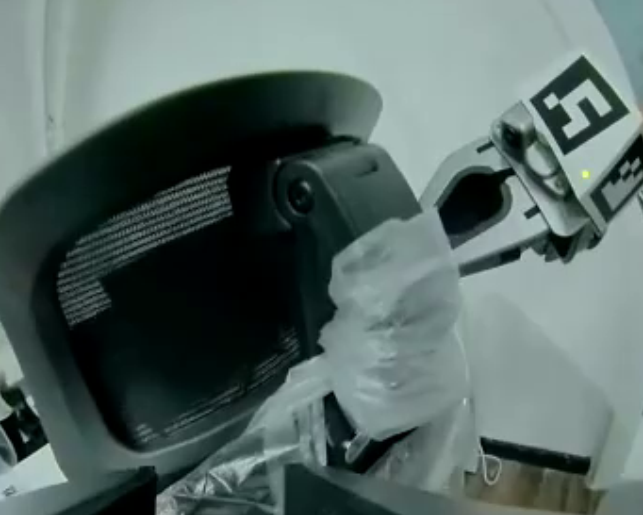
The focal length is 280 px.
A string stretched from the spot at pixel (396, 123) to the spot at pixel (217, 66) would measure 32 inches.
The distance separating the spot at pixel (44, 112) and the spot at pixel (430, 136) is roughly 104 inches.
The distance between the lens and the spot at pixel (44, 112) is 61 inches.
The real-world distance between the spot at pixel (449, 187) and the spot at pixel (180, 80) is approximately 61 inches.
The distance between the lens and the spot at pixel (430, 136) is 34 inches.
Depth comparison of the spot at pixel (180, 80) and the spot at pixel (396, 123): the farther is the spot at pixel (180, 80).
The range offset of the spot at pixel (55, 121) beyond the spot at pixel (449, 187) is 58 inches.
